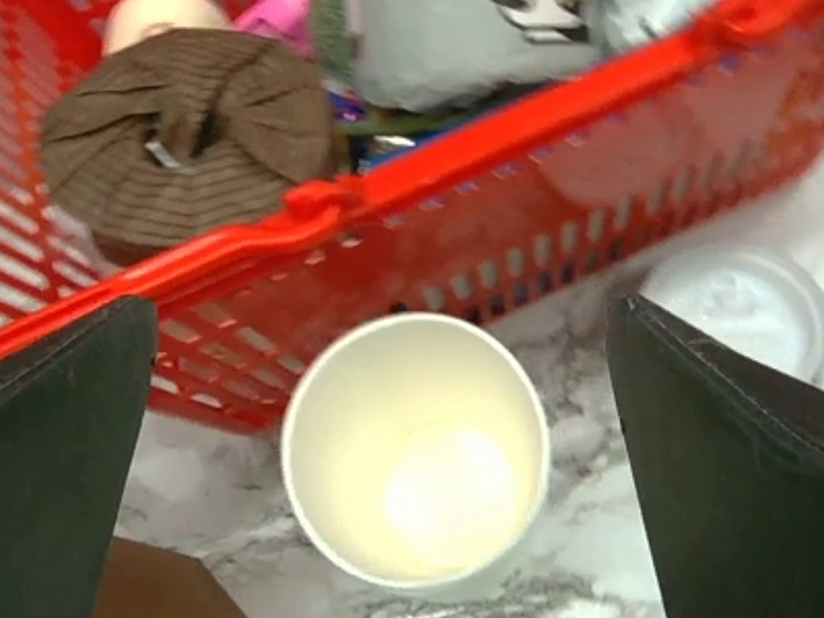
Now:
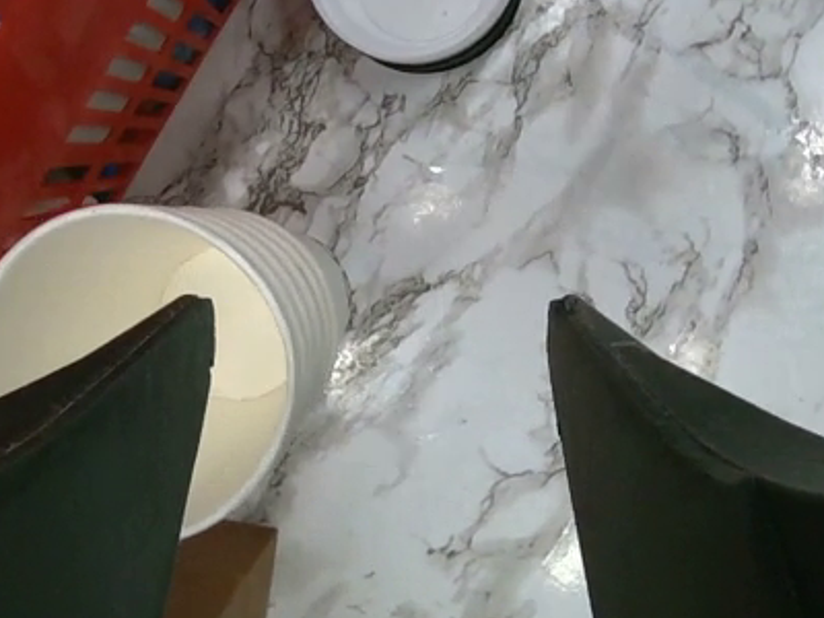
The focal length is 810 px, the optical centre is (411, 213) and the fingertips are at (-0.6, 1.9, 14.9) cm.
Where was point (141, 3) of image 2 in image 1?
[501, 248]
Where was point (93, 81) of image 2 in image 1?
[436, 279]
